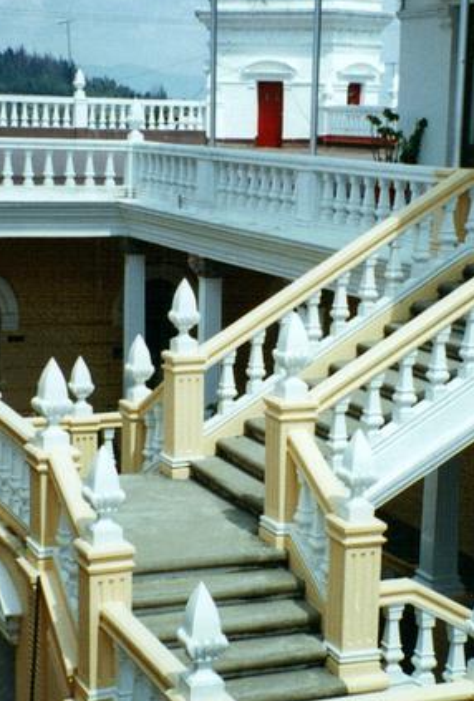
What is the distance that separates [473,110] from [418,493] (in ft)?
16.1

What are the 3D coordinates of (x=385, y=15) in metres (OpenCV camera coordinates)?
(2.82, -6.35, 27.38)

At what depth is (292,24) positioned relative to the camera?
89.1 ft

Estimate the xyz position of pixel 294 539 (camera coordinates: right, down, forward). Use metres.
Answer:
(0.38, 1.24, 9.37)

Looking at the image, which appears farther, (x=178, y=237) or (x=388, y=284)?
(x=178, y=237)

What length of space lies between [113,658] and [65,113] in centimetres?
1661

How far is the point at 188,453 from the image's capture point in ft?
36.9

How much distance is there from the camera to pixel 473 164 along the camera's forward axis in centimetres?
1642

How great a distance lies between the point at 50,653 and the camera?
919 centimetres

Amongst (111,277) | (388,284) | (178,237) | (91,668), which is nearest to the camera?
(91,668)

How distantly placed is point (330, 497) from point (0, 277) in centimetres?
1493

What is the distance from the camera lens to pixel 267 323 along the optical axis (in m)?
12.0

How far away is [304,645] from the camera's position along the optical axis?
8.73m

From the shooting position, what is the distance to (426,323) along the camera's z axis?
33.7 feet

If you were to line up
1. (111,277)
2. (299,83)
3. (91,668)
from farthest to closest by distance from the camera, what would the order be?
(299,83)
(111,277)
(91,668)

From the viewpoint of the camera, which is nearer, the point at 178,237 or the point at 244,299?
the point at 178,237

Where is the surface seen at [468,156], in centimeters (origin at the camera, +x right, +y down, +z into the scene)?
(265, -222, 1647)

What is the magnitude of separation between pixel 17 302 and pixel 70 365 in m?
1.35

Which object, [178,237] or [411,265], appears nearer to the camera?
[411,265]

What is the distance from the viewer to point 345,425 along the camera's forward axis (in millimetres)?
10077

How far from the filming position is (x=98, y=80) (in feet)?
77.7

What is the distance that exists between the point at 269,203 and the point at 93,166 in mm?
6052

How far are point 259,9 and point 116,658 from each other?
20667 mm
